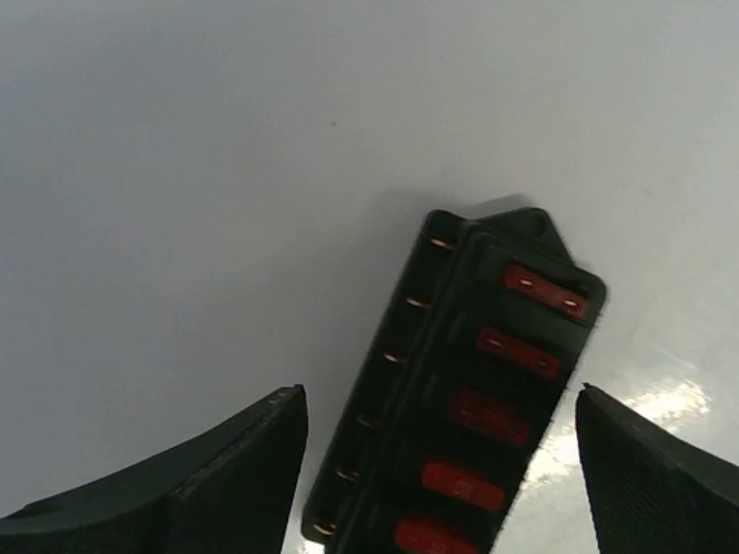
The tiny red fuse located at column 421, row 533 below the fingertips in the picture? yes
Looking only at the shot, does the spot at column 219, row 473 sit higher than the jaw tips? no
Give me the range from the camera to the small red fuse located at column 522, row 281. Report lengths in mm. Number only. 138
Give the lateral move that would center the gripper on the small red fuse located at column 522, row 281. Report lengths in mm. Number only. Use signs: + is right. +25
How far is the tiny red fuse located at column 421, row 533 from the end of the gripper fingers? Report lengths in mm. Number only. 33
